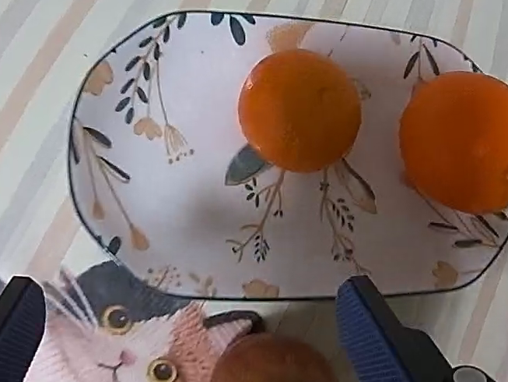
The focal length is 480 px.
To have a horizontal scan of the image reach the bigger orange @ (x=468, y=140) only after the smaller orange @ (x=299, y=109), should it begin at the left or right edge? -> Left
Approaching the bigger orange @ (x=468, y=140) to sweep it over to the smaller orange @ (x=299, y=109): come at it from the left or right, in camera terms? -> Right
